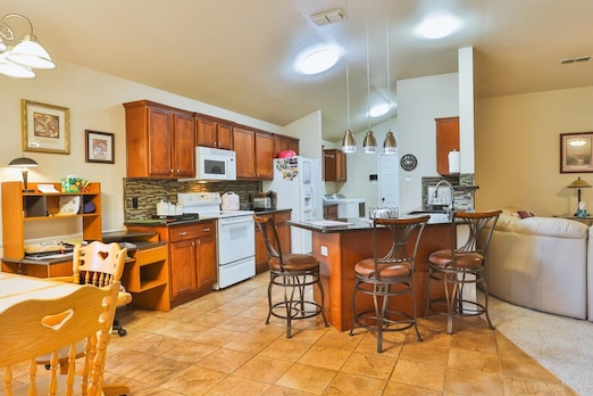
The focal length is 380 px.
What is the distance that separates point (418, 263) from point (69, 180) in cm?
320

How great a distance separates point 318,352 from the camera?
285 cm

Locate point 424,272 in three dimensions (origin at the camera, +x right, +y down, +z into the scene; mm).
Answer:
(1206, 703, 3571)

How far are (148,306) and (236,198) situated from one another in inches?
79.8

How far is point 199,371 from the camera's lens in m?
2.59

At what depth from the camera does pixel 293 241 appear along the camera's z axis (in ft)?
21.0

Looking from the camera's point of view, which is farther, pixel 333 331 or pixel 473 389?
pixel 333 331

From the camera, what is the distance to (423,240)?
3540 millimetres

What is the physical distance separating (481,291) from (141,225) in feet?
12.5

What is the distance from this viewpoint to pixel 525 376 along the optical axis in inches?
95.3

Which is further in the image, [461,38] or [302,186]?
[302,186]

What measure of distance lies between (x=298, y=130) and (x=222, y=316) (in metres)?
4.28

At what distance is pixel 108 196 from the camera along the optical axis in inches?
157

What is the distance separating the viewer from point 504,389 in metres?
2.26

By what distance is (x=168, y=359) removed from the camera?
279 cm

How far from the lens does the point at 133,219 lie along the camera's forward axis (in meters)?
4.21

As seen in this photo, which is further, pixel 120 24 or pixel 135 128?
pixel 135 128

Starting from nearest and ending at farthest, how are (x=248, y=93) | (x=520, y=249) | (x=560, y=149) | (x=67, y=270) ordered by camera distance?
(x=67, y=270)
(x=520, y=249)
(x=248, y=93)
(x=560, y=149)

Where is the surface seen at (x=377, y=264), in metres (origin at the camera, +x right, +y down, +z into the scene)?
(0.61, 0.50, 2.86)

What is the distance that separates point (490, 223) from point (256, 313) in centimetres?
266

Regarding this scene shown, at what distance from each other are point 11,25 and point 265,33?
223 cm

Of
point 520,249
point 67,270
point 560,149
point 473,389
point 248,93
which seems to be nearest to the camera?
point 473,389

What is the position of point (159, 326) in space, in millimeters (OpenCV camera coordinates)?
(-1266, 1182, 3503)
